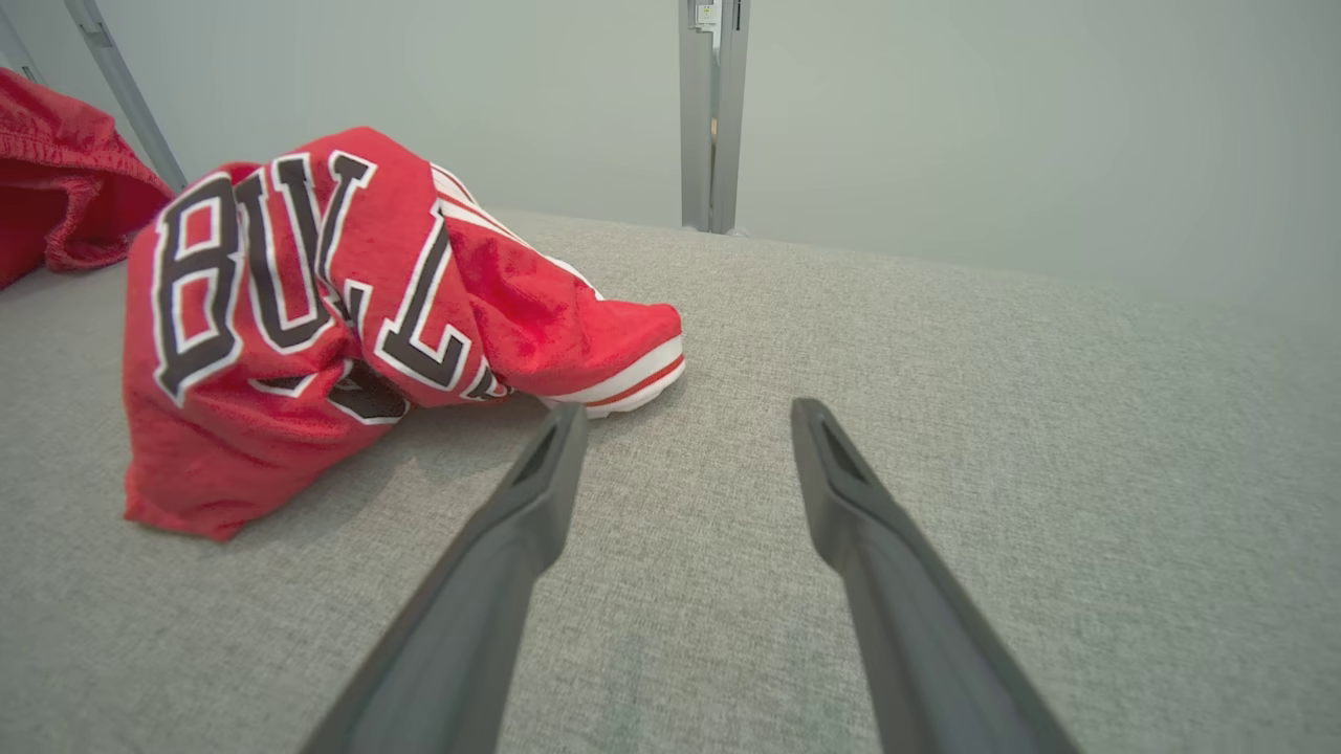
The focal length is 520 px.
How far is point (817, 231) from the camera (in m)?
0.672
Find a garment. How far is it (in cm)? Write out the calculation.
Pixel: (342, 302)
Edges: (314, 141), (402, 416)
Apparent size = sqrt((402 - 314)^2 + (416 - 141)^2) = 289 px
Physical size ≈ 9.9 cm
Distance from the camera = focal length * physical size / apparent size = 520 * 9.9 / 289 = 17.8 cm
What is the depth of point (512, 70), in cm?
65.6
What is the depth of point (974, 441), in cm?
20.7
